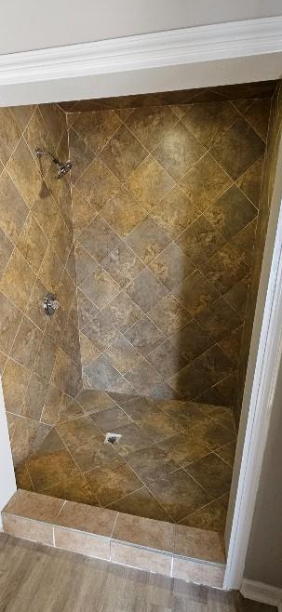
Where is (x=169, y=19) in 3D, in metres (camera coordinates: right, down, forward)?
(0.07, -0.67, 0.81)

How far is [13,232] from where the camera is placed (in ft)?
5.92

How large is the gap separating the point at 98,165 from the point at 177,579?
2454 millimetres

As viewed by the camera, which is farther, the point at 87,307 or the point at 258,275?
the point at 87,307

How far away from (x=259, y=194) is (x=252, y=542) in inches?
74.9

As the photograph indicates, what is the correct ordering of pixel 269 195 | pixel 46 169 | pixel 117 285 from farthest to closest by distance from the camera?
pixel 117 285 → pixel 46 169 → pixel 269 195

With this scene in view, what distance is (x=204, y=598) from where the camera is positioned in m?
1.34

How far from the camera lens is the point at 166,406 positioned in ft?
8.48

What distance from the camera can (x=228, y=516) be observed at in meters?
1.40

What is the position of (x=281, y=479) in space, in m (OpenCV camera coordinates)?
(0.51, 0.63, 1.16)

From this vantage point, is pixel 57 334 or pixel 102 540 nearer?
pixel 102 540

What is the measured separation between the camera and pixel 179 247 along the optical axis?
2.35 meters

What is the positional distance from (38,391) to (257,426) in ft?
4.81

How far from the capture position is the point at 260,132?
2.08 meters

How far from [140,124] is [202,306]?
1293 millimetres

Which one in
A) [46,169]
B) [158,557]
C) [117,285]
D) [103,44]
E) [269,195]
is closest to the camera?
[103,44]

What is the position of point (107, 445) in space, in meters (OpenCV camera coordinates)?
(-0.23, 0.94, 2.16)

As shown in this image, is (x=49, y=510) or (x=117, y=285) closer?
(x=49, y=510)

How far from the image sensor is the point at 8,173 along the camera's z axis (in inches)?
68.9

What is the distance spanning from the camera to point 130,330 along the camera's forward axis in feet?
8.47

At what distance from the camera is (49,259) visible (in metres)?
2.19

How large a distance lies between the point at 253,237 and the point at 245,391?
127 cm

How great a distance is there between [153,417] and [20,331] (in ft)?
3.93
